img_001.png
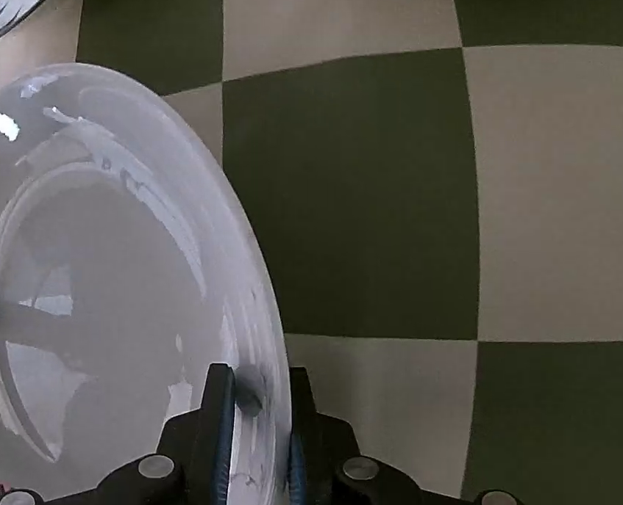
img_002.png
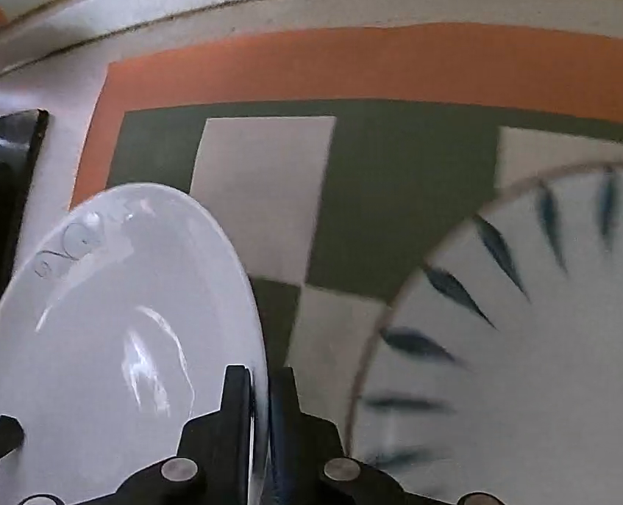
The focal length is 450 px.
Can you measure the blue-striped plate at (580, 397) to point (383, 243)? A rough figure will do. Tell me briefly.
Straight line: 99 millimeters.
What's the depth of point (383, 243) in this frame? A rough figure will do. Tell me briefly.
The camera is 183 millimeters from point (383, 243).
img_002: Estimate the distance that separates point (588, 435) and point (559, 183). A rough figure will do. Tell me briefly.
Best guess: 94 millimeters.
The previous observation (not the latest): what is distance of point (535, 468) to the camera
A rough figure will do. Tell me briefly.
Depth: 106 millimeters.
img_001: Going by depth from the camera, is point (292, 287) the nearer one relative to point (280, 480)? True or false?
false
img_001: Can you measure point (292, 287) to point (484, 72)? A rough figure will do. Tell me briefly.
Straight line: 81 millimeters.
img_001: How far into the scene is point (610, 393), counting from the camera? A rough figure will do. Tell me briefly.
Close to 100 millimeters.
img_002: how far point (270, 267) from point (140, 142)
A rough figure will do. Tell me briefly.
~119 millimeters
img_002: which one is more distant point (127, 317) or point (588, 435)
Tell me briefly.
It would be point (127, 317).
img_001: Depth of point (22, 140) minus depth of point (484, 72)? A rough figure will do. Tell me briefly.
Close to 34 millimeters.
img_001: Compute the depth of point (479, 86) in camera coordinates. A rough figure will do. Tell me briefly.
Looks like 112 millimeters.
